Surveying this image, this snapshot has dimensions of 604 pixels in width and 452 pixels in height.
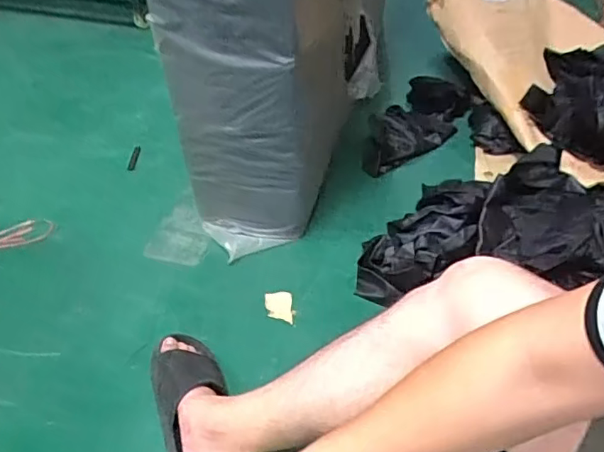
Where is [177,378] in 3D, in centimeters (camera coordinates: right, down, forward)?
(-20.1, 24.6, 86.8)

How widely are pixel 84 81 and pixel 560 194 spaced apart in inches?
51.04

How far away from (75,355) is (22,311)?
0.16 meters

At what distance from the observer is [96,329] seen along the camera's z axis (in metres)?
1.06

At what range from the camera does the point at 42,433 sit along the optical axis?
0.89 meters

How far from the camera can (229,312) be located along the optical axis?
105.8 centimetres

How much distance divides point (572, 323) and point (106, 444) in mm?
751

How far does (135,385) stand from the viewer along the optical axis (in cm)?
94.5

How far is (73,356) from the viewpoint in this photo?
1.01m

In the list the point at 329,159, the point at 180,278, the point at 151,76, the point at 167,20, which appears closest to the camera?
the point at 167,20

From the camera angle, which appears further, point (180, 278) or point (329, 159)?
point (329, 159)

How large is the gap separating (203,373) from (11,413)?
0.34m

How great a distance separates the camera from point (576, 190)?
1138 mm

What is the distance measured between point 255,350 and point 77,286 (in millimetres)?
408

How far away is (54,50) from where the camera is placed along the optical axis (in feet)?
5.72

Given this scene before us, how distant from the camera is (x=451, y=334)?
0.58m

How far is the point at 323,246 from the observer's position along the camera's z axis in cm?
118.0

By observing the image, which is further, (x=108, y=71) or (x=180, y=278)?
(x=108, y=71)

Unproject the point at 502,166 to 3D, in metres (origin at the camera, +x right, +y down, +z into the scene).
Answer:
(0.459, -0.138, 1.265)

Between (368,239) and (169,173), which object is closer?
(368,239)

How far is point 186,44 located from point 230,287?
18.88 inches

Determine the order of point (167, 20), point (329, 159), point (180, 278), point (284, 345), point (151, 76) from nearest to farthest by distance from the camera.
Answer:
point (167, 20) → point (284, 345) → point (180, 278) → point (329, 159) → point (151, 76)

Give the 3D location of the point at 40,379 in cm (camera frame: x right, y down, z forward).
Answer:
(-47.6, 27.9, 97.0)
